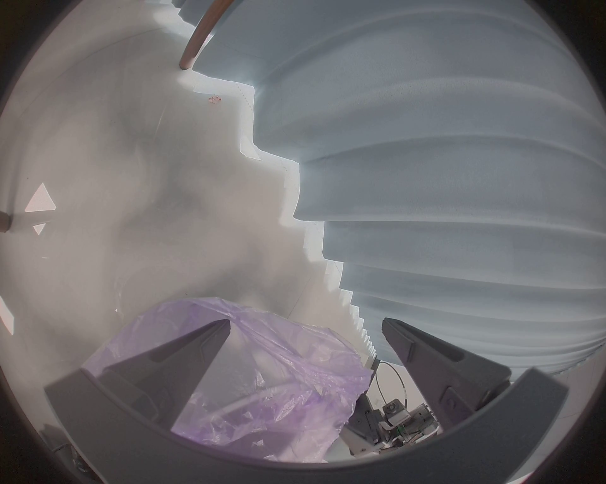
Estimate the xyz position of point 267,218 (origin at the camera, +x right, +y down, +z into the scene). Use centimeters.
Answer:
(-8.4, -5.9, 37.7)

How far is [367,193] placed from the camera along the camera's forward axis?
289 mm

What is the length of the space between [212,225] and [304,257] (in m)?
0.288

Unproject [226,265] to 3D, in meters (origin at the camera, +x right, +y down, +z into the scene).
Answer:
(-0.154, 0.045, 0.306)

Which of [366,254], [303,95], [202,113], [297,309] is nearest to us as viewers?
[303,95]

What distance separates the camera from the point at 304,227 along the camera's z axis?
0.480m

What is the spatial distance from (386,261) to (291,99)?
400mm

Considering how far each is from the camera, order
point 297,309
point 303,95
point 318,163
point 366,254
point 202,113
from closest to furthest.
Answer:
1. point 303,95
2. point 202,113
3. point 318,163
4. point 366,254
5. point 297,309

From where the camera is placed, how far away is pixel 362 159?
292 millimetres

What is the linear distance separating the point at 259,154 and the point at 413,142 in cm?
31.3

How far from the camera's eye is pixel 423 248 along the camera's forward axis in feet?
1.080

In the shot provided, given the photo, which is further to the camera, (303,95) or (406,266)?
(406,266)

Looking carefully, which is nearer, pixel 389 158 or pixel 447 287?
pixel 389 158

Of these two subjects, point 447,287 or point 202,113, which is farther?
point 447,287

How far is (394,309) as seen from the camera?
0.635 meters

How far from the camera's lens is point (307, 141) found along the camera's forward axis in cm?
28.1

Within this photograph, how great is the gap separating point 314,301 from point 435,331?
614 mm

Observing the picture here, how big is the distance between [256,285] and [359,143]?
1.225 feet

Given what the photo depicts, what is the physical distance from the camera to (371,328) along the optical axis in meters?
1.006

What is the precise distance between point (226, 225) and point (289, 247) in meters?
0.190

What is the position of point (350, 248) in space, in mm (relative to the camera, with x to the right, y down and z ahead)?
(131, 14, 447)

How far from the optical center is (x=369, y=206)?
28.6 cm

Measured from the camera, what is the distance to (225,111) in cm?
25.8
